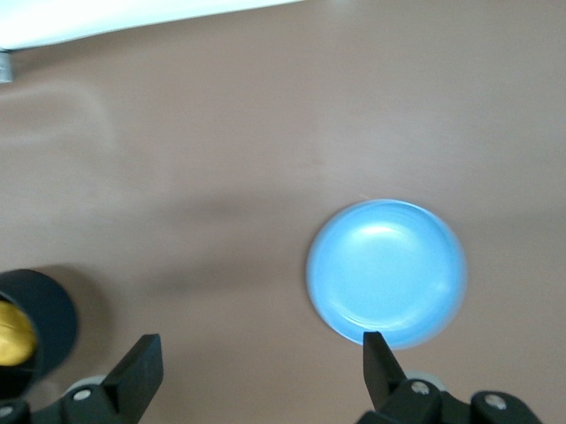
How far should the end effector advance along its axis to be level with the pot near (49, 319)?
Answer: 262 mm.
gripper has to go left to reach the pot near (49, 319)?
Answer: Yes.
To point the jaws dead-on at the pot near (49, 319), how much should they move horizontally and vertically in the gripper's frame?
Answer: 289 mm left, 107 mm down.
